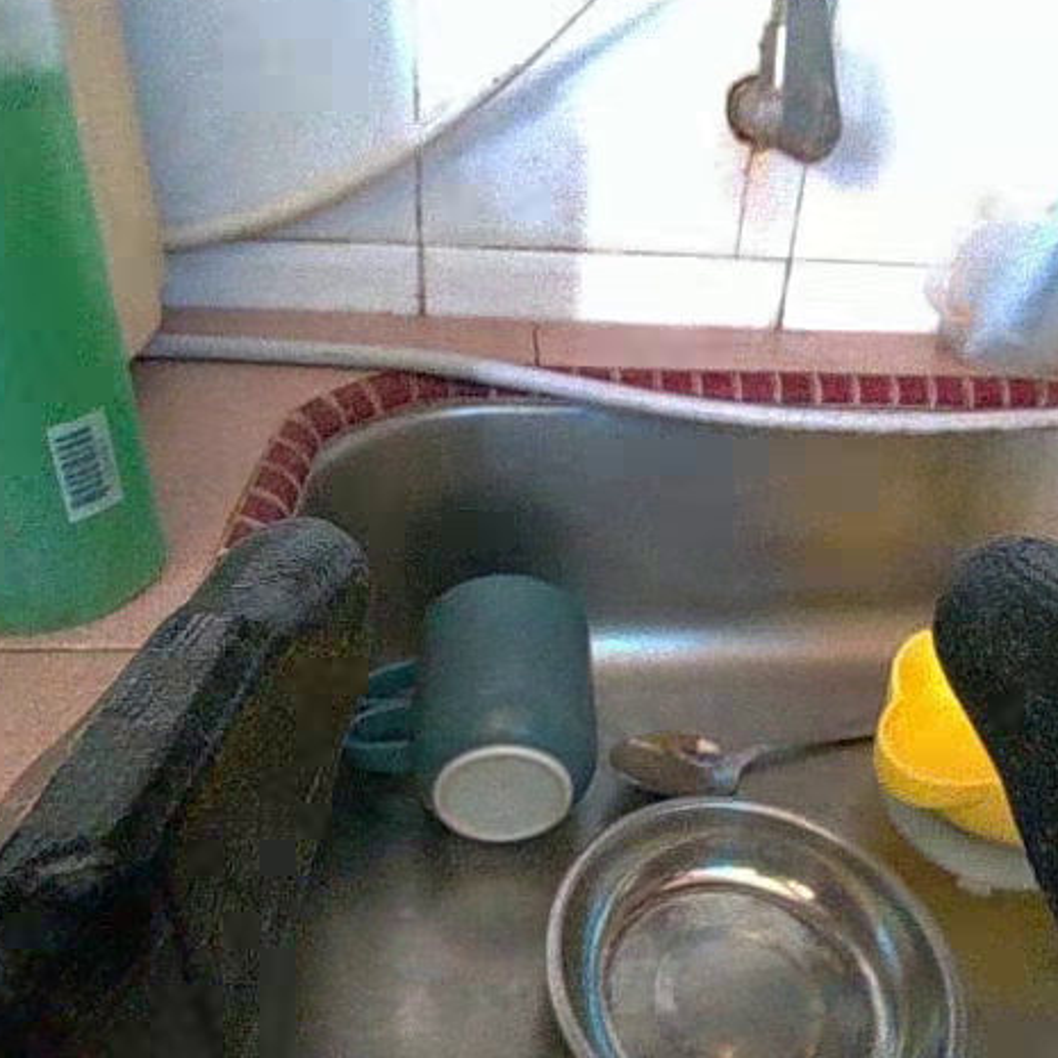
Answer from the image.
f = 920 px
measured distance the teal cup @ (x=488, y=717) to the yellow plastic bowl @ (x=933, y=763) - 17.8 cm.
estimated width of the teal cup - 8.6 cm.
camera depth of the teal cup - 35.4 cm.
lens-to-yellow plastic bowl distance - 36.5 cm.
